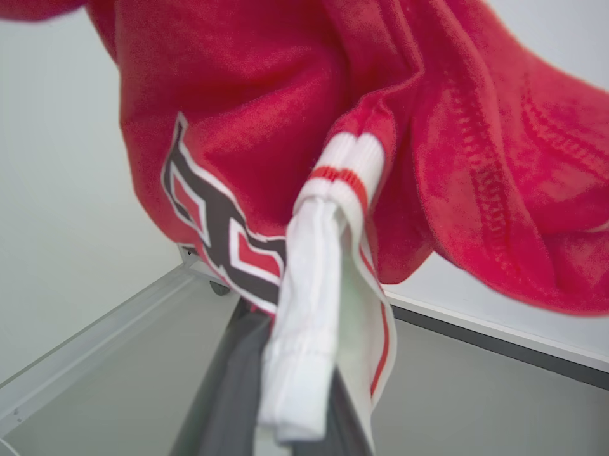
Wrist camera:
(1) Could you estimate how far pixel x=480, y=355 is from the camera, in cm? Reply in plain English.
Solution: The camera is separated from pixel x=480, y=355 by 62.6 cm.
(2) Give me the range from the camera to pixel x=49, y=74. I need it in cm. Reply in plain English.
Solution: Relative to the camera, pixel x=49, y=74 sits at a depth of 53.3 cm.
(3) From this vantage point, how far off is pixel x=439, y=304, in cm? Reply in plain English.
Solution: Measured from the camera, pixel x=439, y=304 is 68.8 cm away.
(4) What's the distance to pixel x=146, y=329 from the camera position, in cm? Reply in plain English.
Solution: Seen from the camera, pixel x=146, y=329 lies at a depth of 73.3 cm.
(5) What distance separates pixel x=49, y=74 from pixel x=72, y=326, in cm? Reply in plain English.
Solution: The segment joining pixel x=49, y=74 and pixel x=72, y=326 has a length of 50.0 cm.
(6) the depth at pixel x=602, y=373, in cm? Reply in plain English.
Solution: The z-distance from the camera to pixel x=602, y=373 is 54.3 cm.
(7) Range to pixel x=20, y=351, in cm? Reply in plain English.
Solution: Pixel x=20, y=351 has a depth from the camera of 52.1 cm.
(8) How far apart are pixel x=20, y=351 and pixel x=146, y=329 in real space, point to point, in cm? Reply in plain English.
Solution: The 3D distance between pixel x=20, y=351 and pixel x=146, y=329 comes to 25.9 cm.
